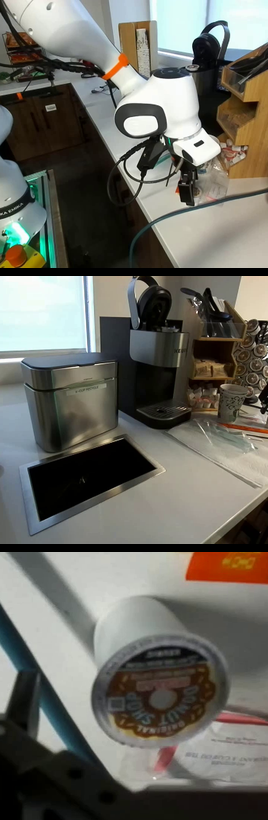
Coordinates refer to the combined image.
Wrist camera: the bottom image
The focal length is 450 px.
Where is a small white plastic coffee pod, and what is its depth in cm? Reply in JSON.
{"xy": [159, 677], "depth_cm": 15.2}
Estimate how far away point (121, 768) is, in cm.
23.4
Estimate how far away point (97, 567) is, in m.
0.180
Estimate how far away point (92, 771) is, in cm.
9.2
